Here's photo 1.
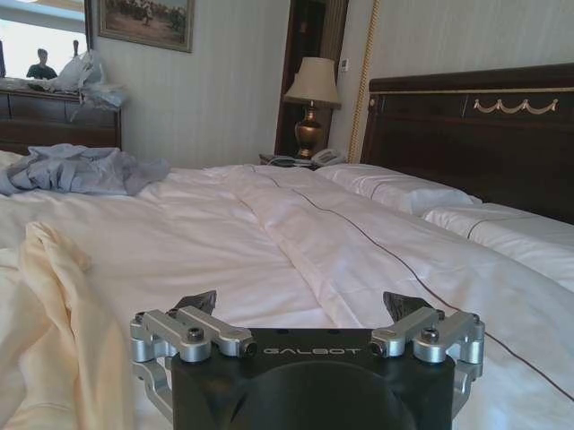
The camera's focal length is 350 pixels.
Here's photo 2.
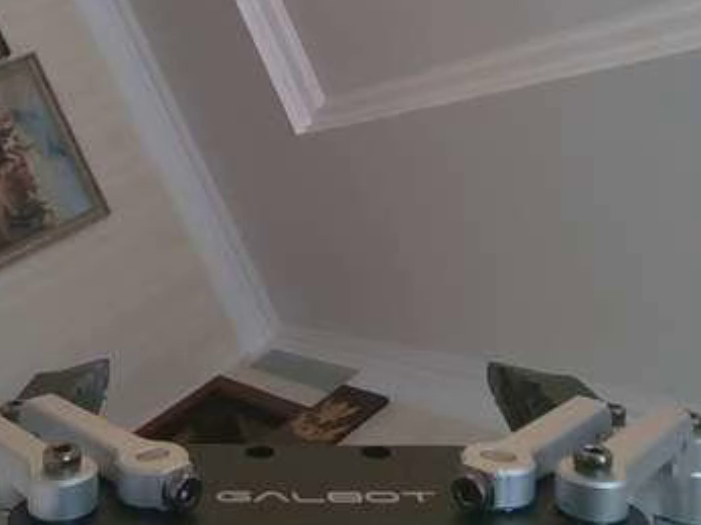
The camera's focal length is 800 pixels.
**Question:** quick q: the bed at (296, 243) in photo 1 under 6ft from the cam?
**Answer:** yes

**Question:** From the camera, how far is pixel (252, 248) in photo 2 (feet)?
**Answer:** It's about 12.5ft away.

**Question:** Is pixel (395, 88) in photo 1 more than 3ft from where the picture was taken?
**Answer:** yes

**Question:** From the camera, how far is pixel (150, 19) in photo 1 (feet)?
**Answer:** I'd say 10.3ft.

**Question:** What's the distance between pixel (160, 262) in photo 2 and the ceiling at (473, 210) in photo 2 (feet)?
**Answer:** The distance is about 5.8ft.

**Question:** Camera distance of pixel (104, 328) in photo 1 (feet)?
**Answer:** It's about 1.5ft away.

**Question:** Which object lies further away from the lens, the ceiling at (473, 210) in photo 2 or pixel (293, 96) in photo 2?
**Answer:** Probably pixel (293, 96) in photo 2.

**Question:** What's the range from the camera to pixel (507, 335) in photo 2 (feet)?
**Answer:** That's 8.8ft.

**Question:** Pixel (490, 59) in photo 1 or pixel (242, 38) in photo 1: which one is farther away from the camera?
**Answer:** I'd go with pixel (242, 38) in photo 1.

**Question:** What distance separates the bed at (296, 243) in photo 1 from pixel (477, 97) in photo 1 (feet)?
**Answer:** About 4.1ft apart.

